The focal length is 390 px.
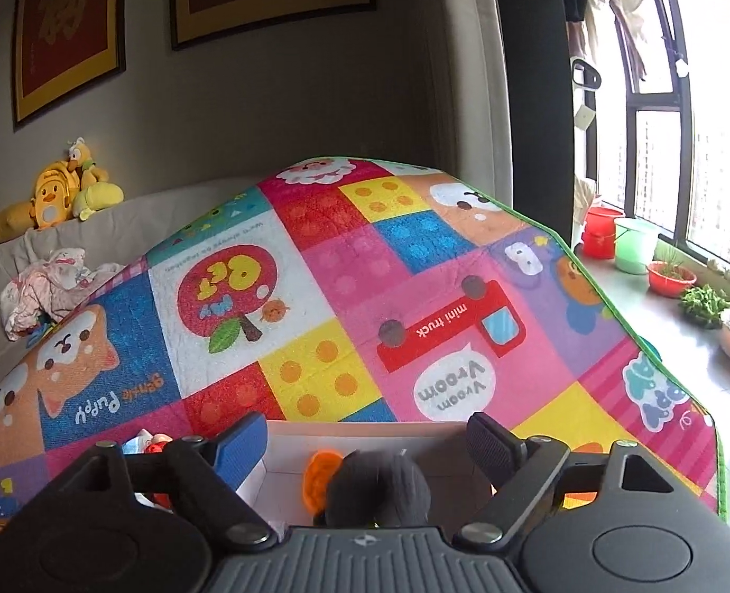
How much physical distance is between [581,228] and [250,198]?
119.2 cm

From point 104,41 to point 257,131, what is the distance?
0.809 m

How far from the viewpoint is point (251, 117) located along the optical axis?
1130 millimetres

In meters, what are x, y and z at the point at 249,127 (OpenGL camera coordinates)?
(-0.366, 0.543, -1.138)

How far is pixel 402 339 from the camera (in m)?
0.407

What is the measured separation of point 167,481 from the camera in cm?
7.6

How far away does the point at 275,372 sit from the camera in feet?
1.304

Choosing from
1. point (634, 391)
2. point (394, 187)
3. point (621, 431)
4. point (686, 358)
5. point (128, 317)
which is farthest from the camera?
point (686, 358)

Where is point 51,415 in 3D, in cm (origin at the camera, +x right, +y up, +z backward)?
(-37.3, -13.3, -34.0)

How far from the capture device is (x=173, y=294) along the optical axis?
1.493ft

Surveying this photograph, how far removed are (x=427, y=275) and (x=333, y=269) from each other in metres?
0.107

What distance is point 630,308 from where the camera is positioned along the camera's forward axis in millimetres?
1720

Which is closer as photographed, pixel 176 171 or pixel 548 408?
pixel 548 408

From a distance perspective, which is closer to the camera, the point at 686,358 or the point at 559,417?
the point at 559,417

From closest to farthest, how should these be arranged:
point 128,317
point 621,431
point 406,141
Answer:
point 621,431 < point 128,317 < point 406,141

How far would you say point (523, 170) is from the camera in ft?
2.935

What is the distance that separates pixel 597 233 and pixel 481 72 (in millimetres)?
2173

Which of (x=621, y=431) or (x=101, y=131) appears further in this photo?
(x=101, y=131)

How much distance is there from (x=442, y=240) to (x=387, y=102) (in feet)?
2.706

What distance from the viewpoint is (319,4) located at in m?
0.993

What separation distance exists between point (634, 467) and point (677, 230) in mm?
2805

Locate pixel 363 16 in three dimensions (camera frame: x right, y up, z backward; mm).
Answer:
(-5, 888, -1013)

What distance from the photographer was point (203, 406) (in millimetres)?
380
